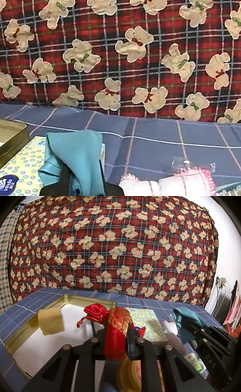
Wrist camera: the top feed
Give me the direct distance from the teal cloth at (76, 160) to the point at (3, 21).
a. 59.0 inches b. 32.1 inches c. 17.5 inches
c.
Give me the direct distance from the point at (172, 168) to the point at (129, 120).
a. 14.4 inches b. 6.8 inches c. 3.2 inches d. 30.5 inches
b.
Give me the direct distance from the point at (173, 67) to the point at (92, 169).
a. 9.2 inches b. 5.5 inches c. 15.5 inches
c.
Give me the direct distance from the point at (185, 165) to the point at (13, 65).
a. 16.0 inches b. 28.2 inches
a.
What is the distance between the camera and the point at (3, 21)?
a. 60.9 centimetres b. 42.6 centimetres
b.
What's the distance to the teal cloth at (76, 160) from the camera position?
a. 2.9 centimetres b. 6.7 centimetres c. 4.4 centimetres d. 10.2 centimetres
d.
